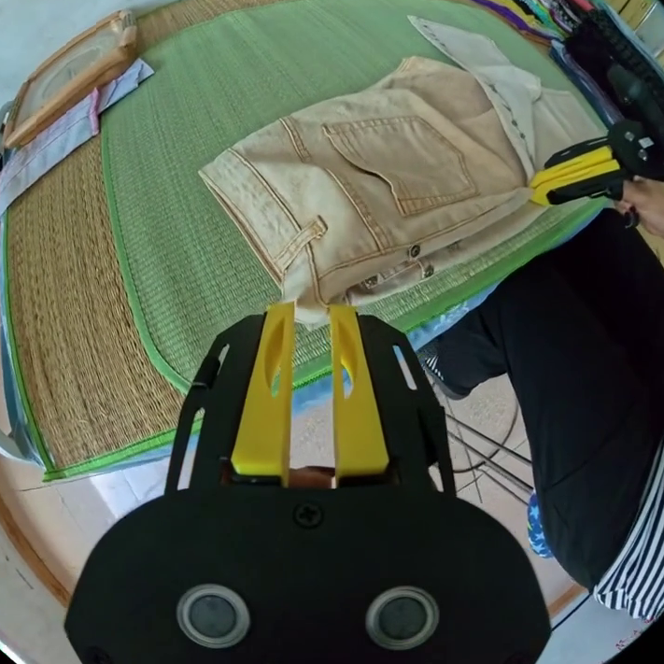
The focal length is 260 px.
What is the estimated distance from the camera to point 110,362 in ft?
0.963

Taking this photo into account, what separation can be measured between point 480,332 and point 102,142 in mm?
833

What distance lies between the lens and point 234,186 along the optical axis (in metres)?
0.305

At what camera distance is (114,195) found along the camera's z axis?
299 mm

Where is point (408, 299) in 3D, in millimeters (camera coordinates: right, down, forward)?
(95, -40, 317)

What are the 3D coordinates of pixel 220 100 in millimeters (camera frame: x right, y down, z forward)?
(-184, -394, 316)

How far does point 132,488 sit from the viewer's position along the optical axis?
945 mm

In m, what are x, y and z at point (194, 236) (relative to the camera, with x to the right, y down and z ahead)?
(-0.184, -0.127, 0.309)

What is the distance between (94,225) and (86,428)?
1.075 feet

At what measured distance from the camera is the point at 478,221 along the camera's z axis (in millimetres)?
312

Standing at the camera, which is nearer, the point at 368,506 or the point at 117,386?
the point at 368,506

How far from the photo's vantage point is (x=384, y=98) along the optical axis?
1.059ft

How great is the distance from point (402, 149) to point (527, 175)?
0.844ft

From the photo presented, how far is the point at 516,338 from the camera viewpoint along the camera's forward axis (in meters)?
0.369

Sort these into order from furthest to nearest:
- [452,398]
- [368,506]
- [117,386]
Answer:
[452,398] > [117,386] > [368,506]

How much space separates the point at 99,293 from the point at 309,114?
0.423 metres

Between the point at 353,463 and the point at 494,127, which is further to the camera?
the point at 494,127

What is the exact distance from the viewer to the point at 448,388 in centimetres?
86.2

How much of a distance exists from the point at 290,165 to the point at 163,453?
427 mm

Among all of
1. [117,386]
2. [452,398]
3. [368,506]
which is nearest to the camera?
[368,506]

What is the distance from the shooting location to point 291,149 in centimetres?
30.6

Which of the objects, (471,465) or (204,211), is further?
(471,465)

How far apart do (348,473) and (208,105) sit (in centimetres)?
53.3
